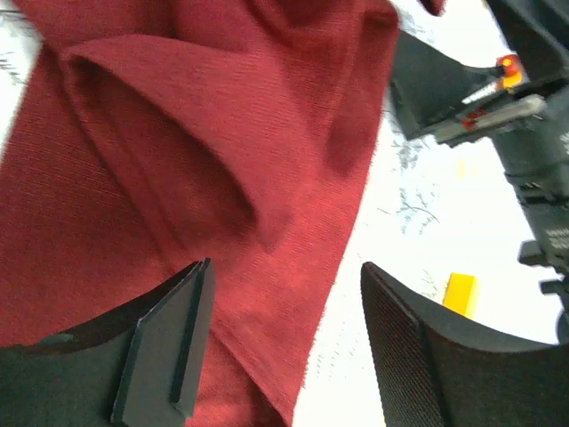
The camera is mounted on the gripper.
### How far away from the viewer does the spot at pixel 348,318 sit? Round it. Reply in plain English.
I'd estimate 27 centimeters.

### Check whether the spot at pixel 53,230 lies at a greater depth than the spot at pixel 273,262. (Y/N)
N

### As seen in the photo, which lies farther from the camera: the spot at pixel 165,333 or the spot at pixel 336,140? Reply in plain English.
The more distant is the spot at pixel 336,140.

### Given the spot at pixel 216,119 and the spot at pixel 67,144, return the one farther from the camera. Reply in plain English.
That's the spot at pixel 67,144.

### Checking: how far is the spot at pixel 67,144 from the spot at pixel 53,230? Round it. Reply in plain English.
Roughly 3 centimeters in a straight line.

